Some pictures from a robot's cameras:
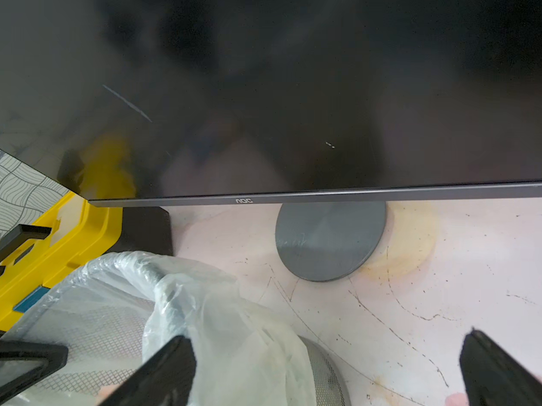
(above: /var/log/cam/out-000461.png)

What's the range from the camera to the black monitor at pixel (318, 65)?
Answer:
about 15.8 cm
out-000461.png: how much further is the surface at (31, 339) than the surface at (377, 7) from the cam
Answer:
about 18.4 cm
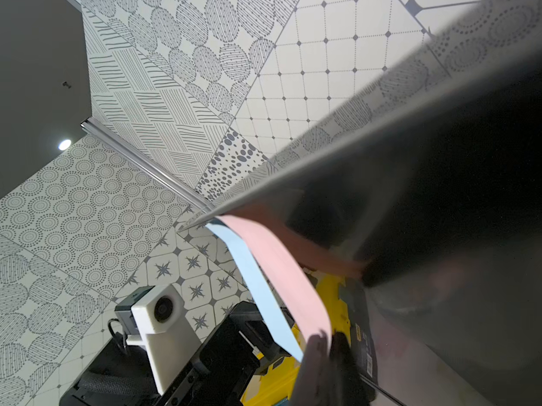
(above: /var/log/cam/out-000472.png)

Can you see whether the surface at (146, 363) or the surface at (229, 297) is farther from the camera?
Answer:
the surface at (229, 297)
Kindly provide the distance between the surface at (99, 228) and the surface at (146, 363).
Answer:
about 64.9 cm
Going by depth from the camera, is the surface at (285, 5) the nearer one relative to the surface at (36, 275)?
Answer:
yes
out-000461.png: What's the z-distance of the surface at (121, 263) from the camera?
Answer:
about 24.9 cm
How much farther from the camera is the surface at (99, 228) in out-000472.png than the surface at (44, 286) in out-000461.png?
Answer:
30.5 cm
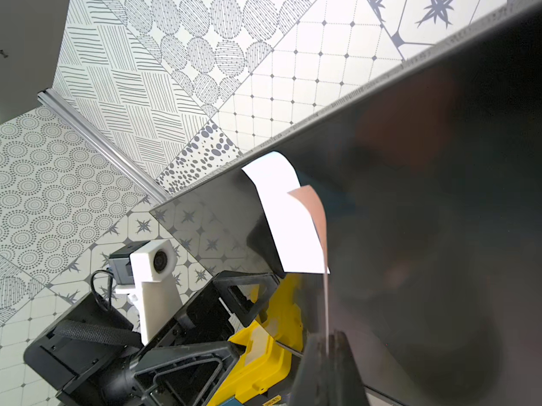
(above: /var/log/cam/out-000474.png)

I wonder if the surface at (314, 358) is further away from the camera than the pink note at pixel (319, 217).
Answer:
no
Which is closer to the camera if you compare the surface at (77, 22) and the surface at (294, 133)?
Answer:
the surface at (294, 133)
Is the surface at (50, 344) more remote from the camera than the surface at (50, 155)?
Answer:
no
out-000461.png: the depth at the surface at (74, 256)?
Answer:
about 58.1 cm
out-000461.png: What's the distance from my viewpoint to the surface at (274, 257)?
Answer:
about 52.1 cm
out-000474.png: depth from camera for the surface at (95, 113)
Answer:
about 88.1 cm
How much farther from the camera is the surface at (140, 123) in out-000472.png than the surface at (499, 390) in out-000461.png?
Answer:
76.9 cm
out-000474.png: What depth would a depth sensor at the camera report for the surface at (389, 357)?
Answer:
about 27.3 cm
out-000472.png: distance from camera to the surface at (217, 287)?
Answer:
about 97.0 cm
